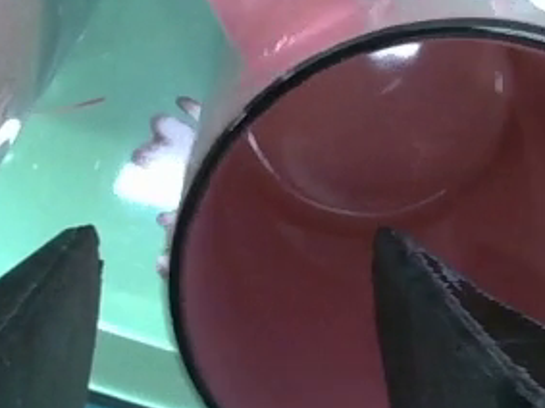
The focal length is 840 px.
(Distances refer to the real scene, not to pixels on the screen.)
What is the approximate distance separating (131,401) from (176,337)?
0.482ft

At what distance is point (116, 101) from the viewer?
0.788 feet

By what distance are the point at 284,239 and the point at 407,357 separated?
0.284 feet

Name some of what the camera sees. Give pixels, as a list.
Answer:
- maroon mug [451,249]

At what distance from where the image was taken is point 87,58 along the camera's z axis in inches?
9.25

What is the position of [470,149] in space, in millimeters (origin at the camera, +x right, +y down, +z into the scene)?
(53, -15, 226)

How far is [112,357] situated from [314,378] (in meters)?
0.12

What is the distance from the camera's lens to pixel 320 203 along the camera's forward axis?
0.763 ft

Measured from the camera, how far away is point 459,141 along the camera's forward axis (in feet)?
0.74

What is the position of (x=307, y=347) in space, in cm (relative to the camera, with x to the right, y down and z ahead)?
(0.7, 2.9, 17.2)

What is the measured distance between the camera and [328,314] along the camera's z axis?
187mm

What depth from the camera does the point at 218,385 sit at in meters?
0.14

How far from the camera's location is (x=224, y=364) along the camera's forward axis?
14.4 centimetres

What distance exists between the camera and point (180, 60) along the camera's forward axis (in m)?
0.23

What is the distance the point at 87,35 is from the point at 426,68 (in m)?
0.09
